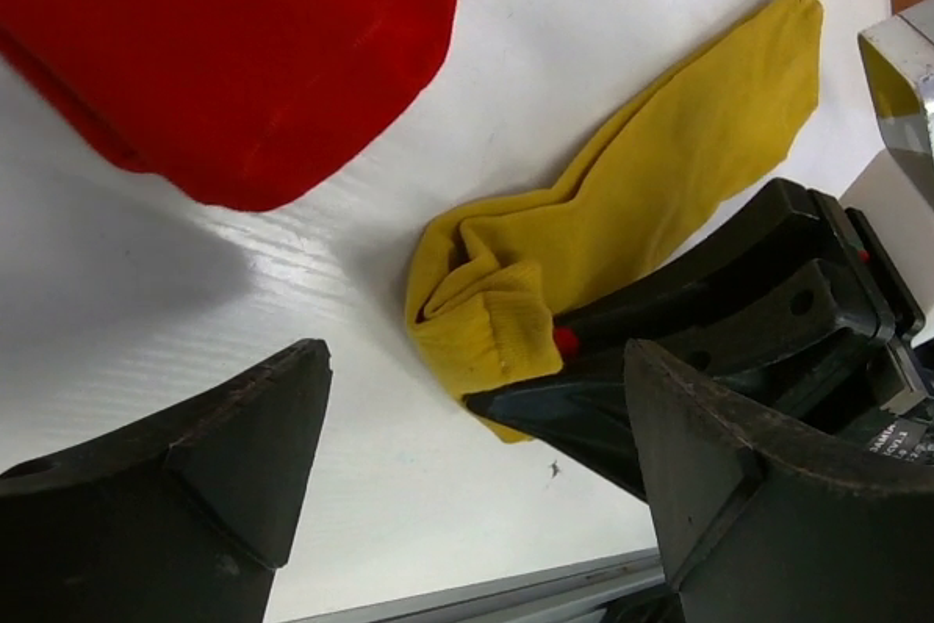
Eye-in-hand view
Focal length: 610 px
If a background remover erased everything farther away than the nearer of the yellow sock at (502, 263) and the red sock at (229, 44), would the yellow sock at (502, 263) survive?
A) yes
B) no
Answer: B
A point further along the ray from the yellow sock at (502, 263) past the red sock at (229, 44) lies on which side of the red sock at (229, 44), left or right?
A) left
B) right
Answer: A
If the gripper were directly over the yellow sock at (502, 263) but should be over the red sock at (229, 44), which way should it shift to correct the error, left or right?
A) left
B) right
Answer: A
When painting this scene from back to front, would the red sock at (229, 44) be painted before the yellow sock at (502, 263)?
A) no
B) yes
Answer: A
